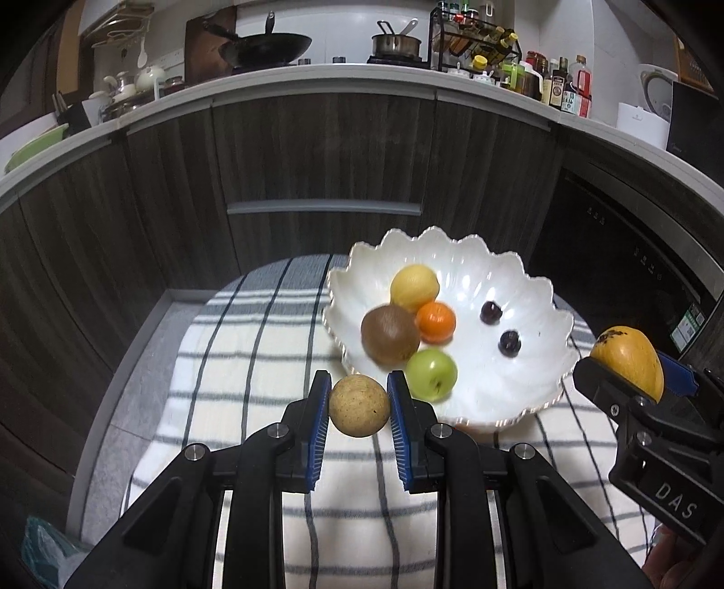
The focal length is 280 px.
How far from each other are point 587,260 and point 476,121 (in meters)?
0.456

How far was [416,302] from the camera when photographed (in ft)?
1.014

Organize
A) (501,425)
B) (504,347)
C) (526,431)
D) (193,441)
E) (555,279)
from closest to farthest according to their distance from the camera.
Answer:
1. (501,425)
2. (193,441)
3. (526,431)
4. (504,347)
5. (555,279)

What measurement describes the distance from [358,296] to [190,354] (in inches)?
8.48

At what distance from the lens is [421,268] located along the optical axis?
319 millimetres

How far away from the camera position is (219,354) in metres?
0.290

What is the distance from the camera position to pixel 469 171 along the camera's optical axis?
661 millimetres

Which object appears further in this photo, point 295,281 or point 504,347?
point 295,281

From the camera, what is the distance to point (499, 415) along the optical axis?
0.220 meters

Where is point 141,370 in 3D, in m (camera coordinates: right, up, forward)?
(-0.798, -0.227, 0.775)

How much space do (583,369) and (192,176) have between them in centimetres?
93.4

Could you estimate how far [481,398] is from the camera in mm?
254

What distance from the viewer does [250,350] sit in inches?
11.74

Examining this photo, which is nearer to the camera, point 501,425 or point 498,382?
point 501,425

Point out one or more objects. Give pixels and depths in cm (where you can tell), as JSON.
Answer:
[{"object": "wok", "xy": [266, 48]}, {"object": "small round tan fruit", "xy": [358, 405], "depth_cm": 10.3}]

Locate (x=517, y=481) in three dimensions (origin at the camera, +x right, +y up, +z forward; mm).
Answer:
(40, -43, 51)

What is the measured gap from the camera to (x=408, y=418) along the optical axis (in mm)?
81

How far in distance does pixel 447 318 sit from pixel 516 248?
28.29 inches
